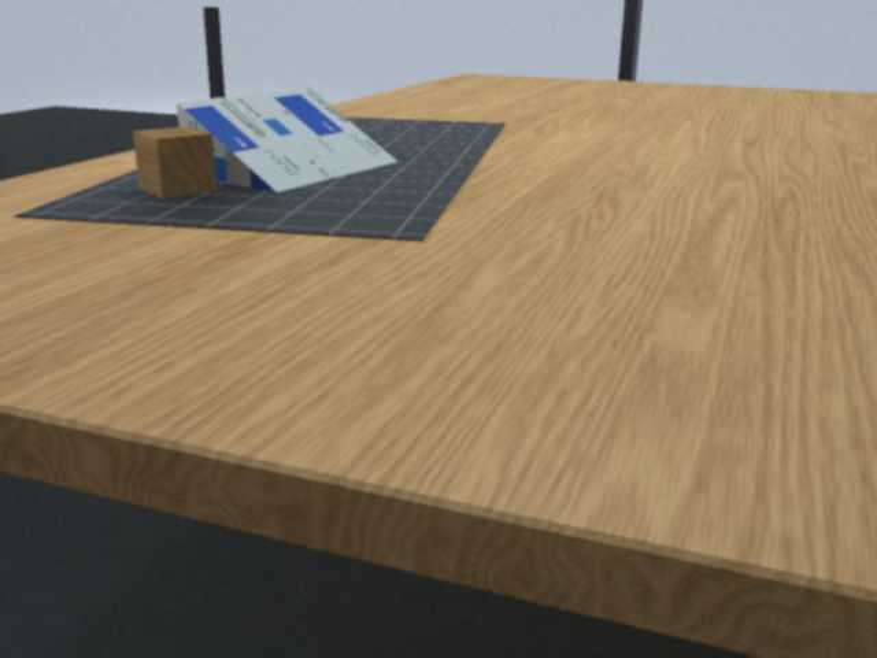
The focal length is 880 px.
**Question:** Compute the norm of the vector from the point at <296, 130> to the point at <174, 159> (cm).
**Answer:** about 13.3 cm

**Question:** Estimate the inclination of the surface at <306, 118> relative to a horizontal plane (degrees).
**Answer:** about 30 degrees

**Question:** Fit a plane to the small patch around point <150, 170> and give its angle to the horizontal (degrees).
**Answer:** about 90 degrees

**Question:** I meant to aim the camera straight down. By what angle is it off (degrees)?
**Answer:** about 69 degrees

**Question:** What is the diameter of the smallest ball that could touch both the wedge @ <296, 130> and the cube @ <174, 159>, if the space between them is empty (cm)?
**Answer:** about 1.0 cm

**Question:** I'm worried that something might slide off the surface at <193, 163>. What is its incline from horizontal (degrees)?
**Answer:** about 90 degrees

